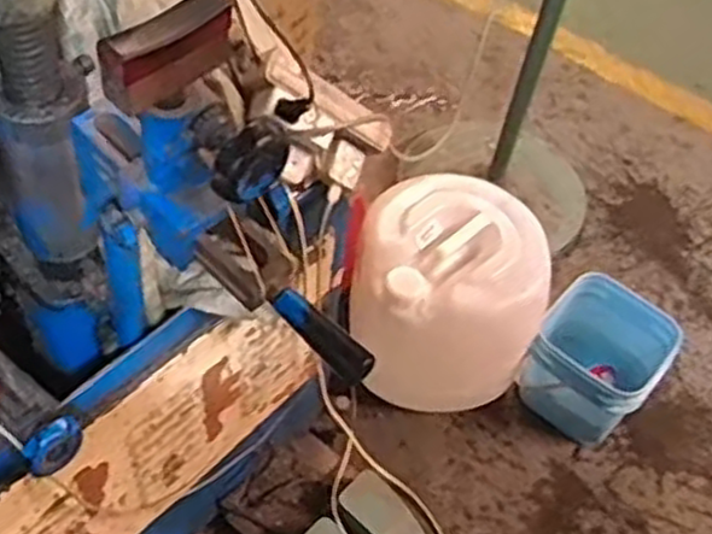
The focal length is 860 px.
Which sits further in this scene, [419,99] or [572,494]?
[419,99]

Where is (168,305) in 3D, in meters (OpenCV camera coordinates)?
(-0.198, 0.041, 0.912)

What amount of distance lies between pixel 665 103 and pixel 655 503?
1.088m

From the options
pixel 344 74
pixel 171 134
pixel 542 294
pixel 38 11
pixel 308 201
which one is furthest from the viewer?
pixel 344 74

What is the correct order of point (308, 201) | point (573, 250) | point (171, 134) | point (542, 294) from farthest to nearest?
point (573, 250), point (542, 294), point (308, 201), point (171, 134)

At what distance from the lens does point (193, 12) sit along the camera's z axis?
0.498 meters

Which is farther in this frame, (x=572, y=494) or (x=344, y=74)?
(x=344, y=74)

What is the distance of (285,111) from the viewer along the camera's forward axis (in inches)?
34.64

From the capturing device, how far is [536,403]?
154.3cm

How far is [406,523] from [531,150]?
996 millimetres

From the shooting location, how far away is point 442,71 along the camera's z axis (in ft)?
7.239

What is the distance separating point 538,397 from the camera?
1.518m

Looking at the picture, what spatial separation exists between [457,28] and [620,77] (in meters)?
0.446

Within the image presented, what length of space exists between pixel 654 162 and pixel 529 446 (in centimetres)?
88.4

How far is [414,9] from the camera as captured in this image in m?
2.344

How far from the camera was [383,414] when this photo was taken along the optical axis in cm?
151.0

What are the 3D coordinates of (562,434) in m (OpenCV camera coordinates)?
(0.373, 0.303, 1.550)

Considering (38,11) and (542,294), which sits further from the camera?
(542,294)

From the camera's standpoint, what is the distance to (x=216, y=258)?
0.600 metres

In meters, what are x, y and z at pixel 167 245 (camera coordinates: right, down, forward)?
(-0.132, -0.015, 0.606)

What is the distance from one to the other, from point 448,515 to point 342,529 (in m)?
0.234

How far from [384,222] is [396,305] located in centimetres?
14.8

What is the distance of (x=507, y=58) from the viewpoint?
7.310 ft
